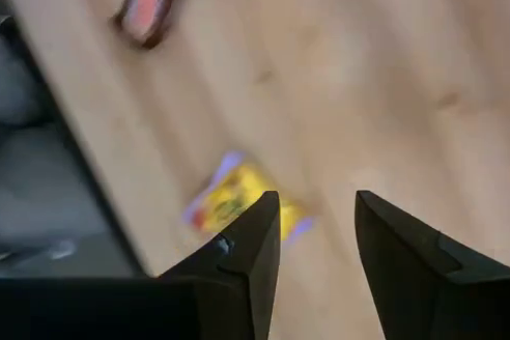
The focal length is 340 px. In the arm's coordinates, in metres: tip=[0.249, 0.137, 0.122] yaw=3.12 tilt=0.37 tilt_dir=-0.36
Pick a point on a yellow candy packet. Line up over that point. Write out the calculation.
Yellow candy packet: at (238, 185)
Spot straight below the gripper: (375, 138)
Error right in the image ≈ -0.088 m
Error up in the image ≈ -0.035 m
Image right, in the arm's axes = (cos(yaw), sin(yaw)) = (cos(3.12), sin(3.12)) = (-1.000, 0.022)
Image up, in the arm's axes = (-sin(yaw), cos(yaw)) = (-0.022, -1.000)
Move = error right × image right + error up × image up = -0.088 × (-1.000, 0.022) + (-0.035) × (-0.022, -1.000) = (0.089, 0.033) m
New position = tip + move = (0.249, 0.137) + (0.089, 0.033) = (0.338, 0.170) m
Distance to move = √(0.089² + 0.033²) = 0.095 m
Lined up to begin with (within 0.02 m)? 0.095 ≥ 0.02, so no
